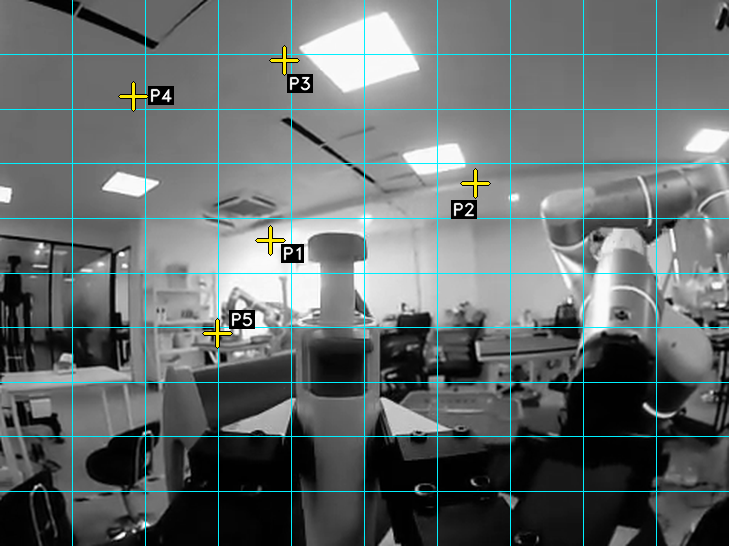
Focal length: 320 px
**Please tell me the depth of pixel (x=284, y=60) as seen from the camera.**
about 5.7 feet

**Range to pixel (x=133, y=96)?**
about 5.5 feet

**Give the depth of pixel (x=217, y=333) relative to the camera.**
about 15.7 feet

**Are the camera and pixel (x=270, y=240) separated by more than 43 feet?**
no

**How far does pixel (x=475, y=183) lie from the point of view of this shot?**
about 12.8 feet

